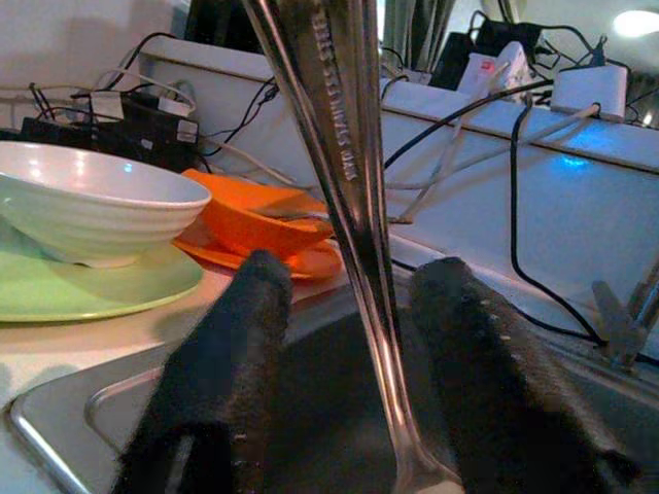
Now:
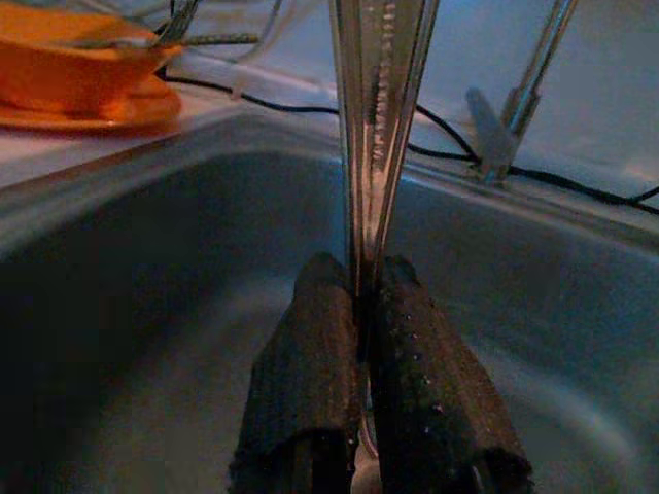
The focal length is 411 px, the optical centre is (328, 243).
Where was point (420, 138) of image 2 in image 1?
[538, 311]
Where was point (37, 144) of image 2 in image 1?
hidden
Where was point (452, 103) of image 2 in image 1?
[571, 285]
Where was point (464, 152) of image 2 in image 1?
[586, 332]
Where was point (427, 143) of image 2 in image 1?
[546, 317]
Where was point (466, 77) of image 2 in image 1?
[589, 266]
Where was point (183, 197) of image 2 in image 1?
[341, 340]
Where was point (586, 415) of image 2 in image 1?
out of view
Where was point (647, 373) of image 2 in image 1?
out of view
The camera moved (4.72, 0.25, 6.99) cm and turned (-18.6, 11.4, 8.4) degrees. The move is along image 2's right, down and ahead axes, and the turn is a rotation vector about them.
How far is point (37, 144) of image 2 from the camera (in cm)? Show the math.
Match in image 1: hidden, so can't triangulate
Depth by eye ≈ 27.0 cm
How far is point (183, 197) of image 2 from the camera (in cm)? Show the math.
Match in image 1: (341, 340)
Lens distortion: small
Without the rotation = (341, 340) rotated by (18.6, -11.4, -8.4) degrees = (263, 208)
Shift in x = 263 - 183 = 80 px
Pixels from centre = 263 - 328 = -65 px
Depth = (focal length · move right - pixels from centre · move ahead) / shift = (411 · 4.72 - (-65) · 6.99) / 80 = (1939.92 - (-454.35)) / 80 = 2394.27 / 80 = 29.9 cm
